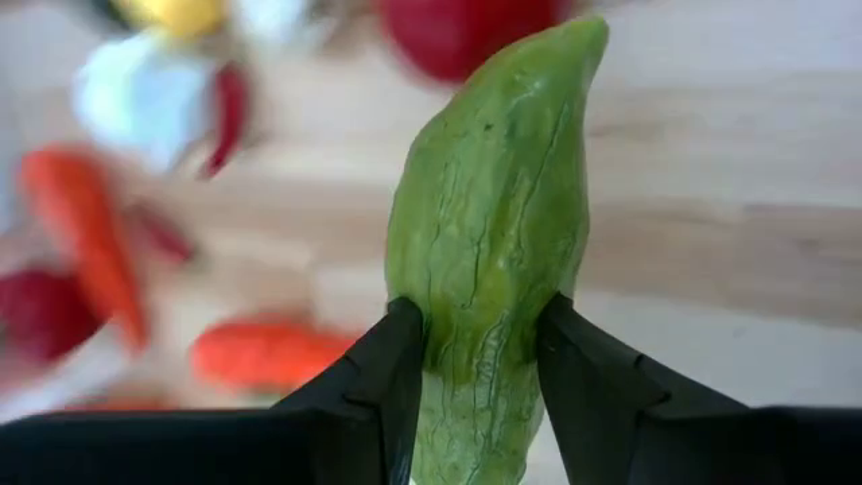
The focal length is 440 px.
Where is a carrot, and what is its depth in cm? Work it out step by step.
Location: (261, 350)
Edge pixels: (272, 389), (275, 314)
Size in pixels = √((275 − 272)² + (389 − 314)²) = 75 px
Physical size ≈ 4.5 cm
Distance = focal length × physical size / size in pixels = 440 × 4.5 / 75 = 26.4 cm
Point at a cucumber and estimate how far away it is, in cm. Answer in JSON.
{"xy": [489, 220], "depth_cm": 8.6}
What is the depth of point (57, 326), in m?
0.284
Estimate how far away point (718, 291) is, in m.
0.168
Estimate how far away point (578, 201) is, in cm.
9.3
